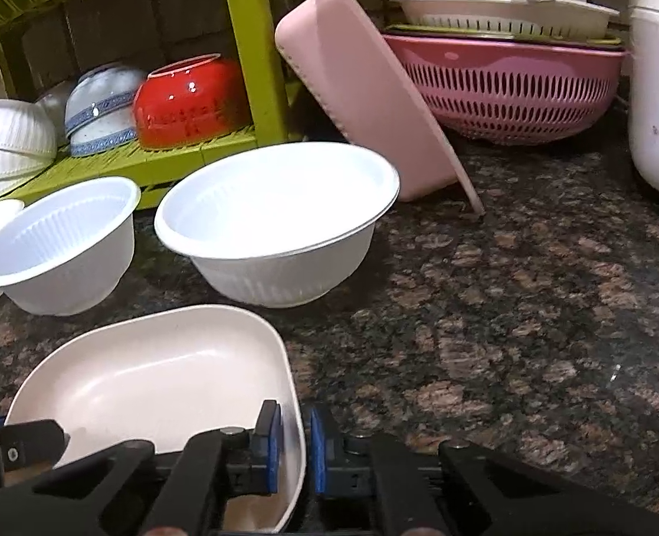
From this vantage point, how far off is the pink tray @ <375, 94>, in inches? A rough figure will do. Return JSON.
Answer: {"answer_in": 11}
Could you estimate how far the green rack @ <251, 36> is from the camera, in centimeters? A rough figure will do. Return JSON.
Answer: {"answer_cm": 27}
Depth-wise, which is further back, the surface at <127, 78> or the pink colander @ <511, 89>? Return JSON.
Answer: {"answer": "surface at <127, 78>"}
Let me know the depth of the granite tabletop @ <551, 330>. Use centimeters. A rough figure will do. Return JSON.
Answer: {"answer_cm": 20}
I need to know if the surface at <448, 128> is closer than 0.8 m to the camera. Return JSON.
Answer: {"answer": true}
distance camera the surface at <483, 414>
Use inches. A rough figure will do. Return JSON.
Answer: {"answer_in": 7}
